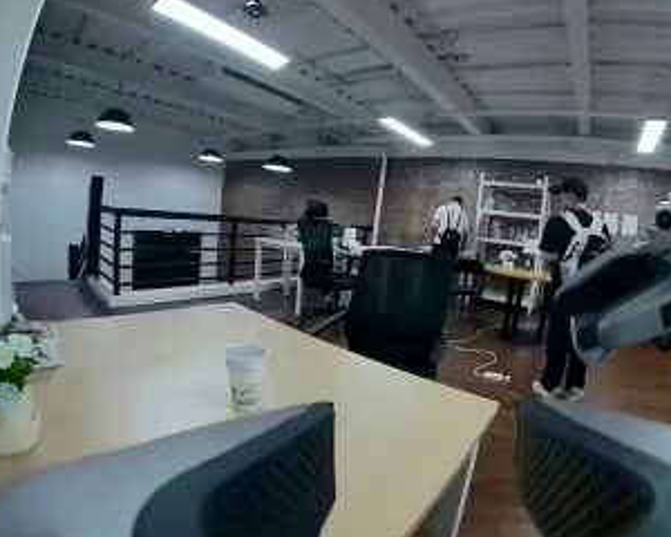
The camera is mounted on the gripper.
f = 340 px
Prompt: depth of pixel (473, 70)
Report lengths in feet. Tell me briefly.
Response: Close to 10 feet.

Prompt: depth of pixel (401, 278)
Report lengths in feet. Tell me briefly.
Response: Close to 5 feet.

Prompt: depth of pixel (354, 206)
Report lengths in feet. Tell me briefly.
Response: Close to 16 feet.

Prompt: depth of pixel (473, 321)
Report lengths in feet. Tell me briefly.
Response: Close to 13 feet.

Prompt: depth of pixel (390, 128)
Report lengths in feet. Tell me briefly.
Response: Close to 15 feet.

